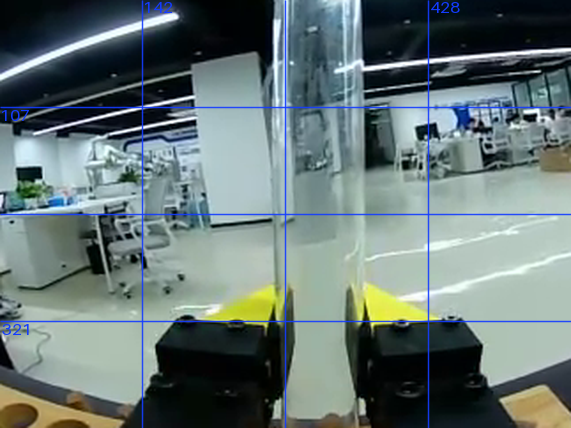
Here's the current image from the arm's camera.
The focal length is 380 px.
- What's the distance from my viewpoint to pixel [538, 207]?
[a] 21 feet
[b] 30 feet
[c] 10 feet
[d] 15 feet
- c
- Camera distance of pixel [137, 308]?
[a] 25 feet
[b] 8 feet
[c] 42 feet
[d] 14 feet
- b
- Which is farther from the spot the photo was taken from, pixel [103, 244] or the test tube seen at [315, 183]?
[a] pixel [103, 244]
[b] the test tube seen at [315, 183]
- a
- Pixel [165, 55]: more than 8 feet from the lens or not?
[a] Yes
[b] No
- a
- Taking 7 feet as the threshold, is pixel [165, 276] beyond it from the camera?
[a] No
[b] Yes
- b
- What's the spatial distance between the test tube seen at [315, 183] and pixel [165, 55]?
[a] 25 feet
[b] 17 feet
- b
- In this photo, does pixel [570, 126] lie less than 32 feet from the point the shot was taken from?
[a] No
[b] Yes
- b
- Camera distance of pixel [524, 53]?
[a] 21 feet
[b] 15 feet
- b
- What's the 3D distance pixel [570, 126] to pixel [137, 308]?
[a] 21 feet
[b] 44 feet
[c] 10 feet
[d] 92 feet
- a
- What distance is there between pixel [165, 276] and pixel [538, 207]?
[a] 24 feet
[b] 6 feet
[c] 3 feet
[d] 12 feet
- d
